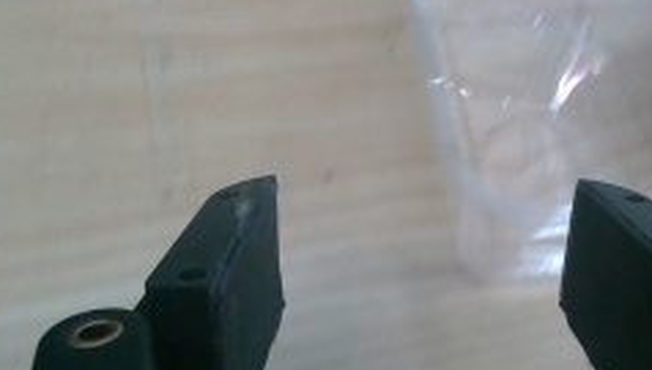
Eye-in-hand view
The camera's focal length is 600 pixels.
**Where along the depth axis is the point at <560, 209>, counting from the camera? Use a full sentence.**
Looking through the camera, the point at <560, 209> is about 20.4 cm away.

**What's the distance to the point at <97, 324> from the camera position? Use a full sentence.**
The camera's distance to the point at <97, 324> comes out to 7.2 cm.

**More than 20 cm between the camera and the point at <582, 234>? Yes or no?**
No

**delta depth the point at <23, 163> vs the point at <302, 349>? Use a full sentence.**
Depth-wise, the point at <23, 163> exceeds the point at <302, 349> by 4.0 cm.

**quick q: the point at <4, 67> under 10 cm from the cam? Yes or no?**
No

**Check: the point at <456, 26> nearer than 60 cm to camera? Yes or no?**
Yes

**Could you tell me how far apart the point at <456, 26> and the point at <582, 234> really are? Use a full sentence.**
The estimated distance from the point at <582, 234> to the point at <456, 26> is 18.0 cm.

